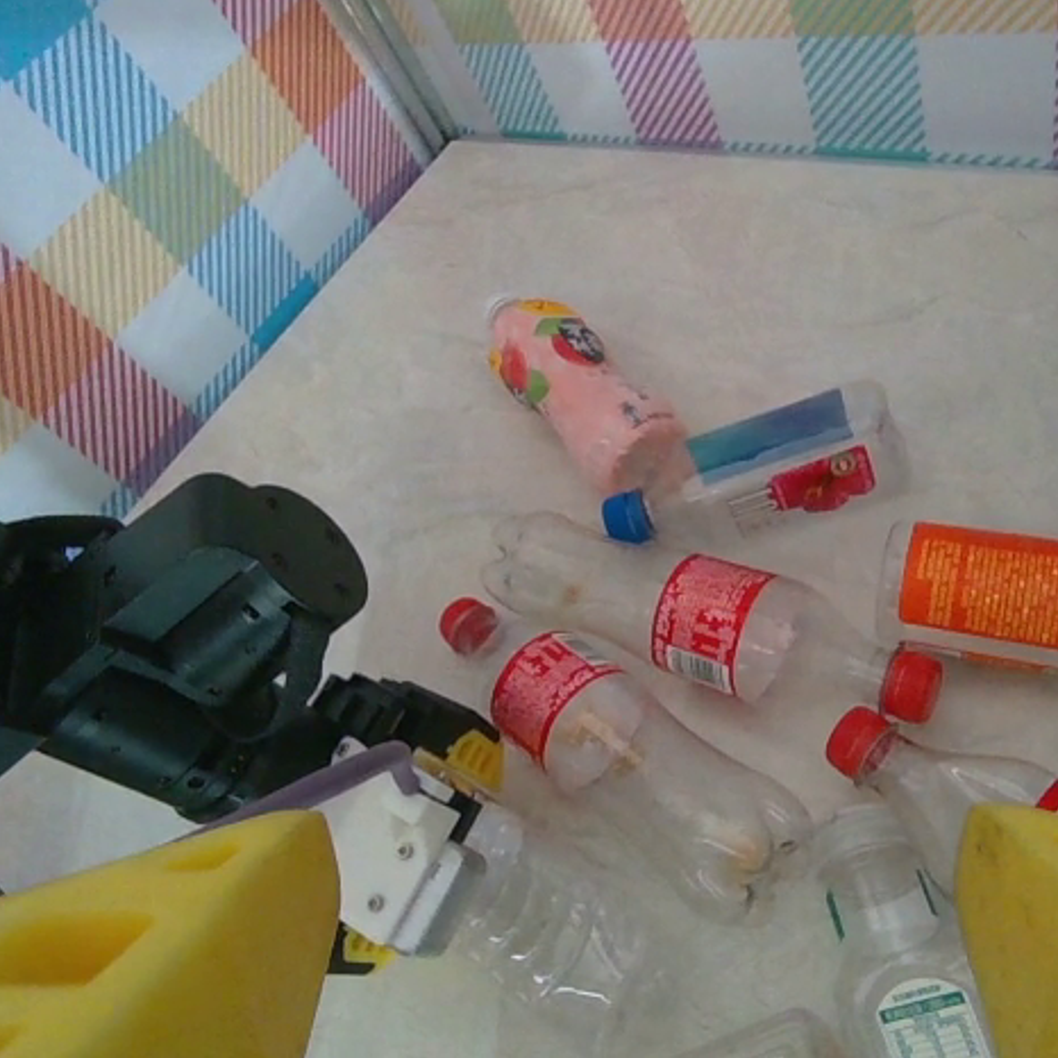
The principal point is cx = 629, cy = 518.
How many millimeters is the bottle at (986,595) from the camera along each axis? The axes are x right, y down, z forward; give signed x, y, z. [148, 32, 370]
